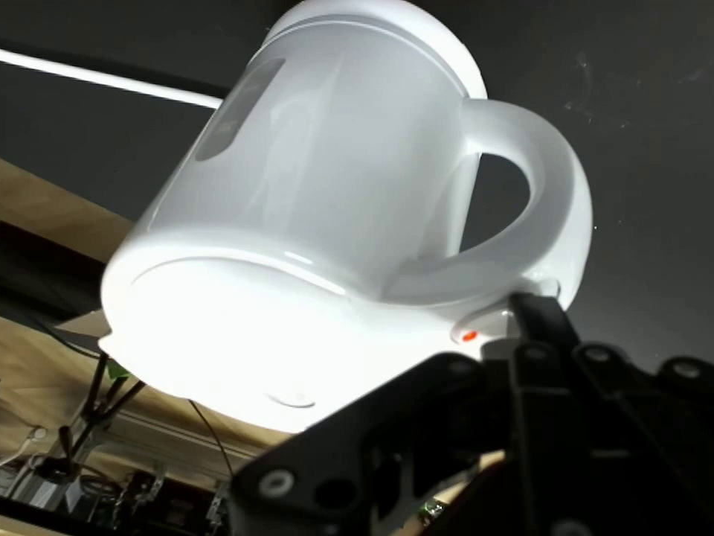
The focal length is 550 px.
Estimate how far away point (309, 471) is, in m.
0.088
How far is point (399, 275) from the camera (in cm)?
18.1
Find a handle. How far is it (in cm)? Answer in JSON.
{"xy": [535, 251], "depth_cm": 17.2}
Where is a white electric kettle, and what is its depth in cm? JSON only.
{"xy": [291, 284], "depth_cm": 16.9}
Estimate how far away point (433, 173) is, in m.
0.220
